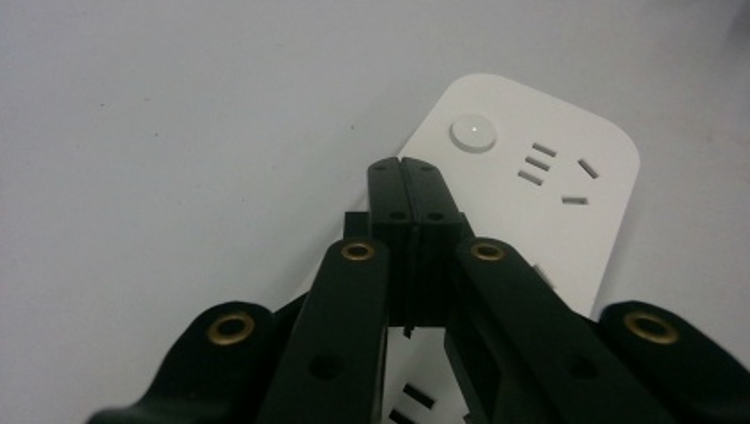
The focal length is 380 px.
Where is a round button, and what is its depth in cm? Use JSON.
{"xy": [473, 128], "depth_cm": 12.3}
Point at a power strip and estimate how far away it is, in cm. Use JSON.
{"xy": [538, 163], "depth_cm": 11.9}
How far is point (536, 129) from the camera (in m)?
0.126
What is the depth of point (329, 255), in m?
0.074
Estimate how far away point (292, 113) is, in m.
0.171
